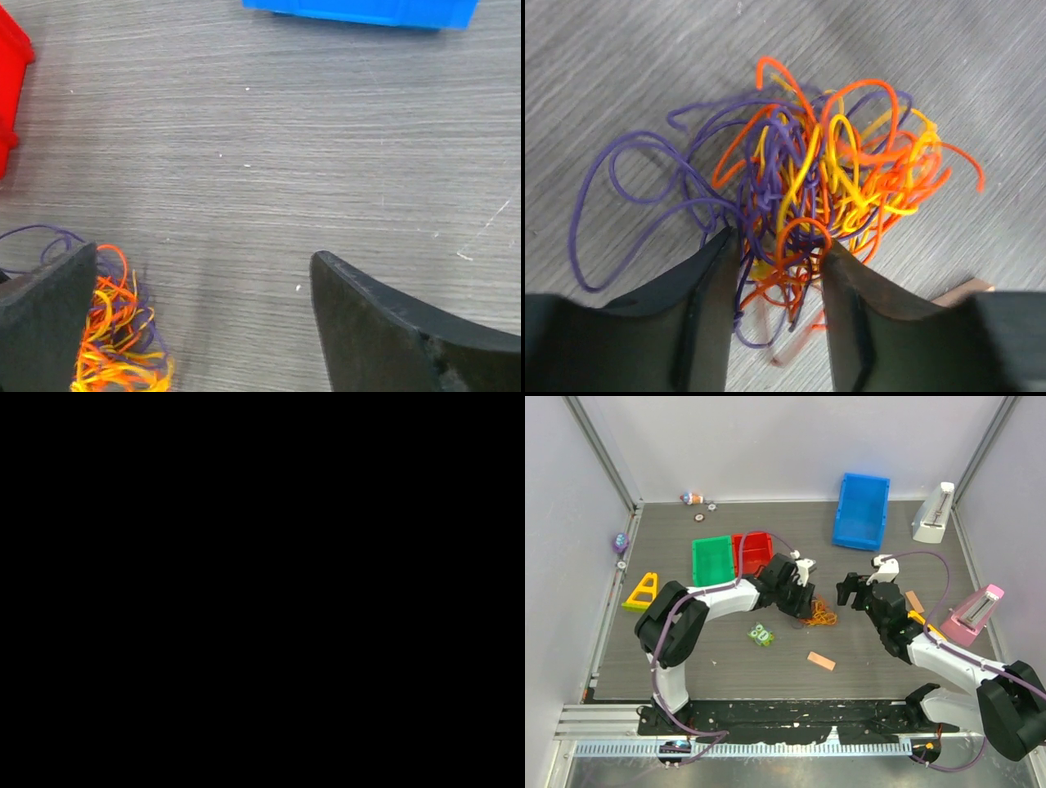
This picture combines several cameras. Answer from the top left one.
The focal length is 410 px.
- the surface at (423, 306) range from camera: 9.9 centimetres
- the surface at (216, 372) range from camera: 24.2 centimetres
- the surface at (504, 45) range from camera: 30.1 centimetres
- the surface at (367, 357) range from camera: 10.0 centimetres
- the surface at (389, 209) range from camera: 26.7 centimetres
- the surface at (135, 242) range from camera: 28.1 centimetres
